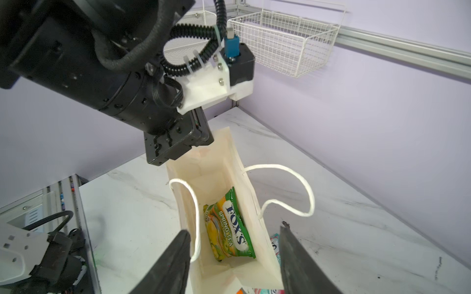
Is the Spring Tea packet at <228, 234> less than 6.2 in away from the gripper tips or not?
no
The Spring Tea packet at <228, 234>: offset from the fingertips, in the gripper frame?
left 0.3 in, down 9.9 in, forward 7.1 in
